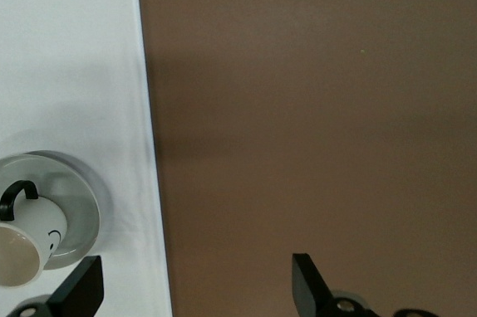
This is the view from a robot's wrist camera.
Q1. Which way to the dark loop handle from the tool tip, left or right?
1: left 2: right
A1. 1

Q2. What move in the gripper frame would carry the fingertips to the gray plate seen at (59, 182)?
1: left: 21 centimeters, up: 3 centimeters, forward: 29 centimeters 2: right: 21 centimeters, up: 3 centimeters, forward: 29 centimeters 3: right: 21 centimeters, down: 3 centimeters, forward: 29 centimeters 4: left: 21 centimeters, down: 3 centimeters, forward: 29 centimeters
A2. 4

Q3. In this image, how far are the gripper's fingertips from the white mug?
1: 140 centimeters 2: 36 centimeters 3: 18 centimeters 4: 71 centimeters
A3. 2

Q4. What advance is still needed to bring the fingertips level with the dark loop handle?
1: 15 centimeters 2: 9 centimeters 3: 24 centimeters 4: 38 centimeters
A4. 3

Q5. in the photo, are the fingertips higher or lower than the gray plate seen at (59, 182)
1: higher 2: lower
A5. 2

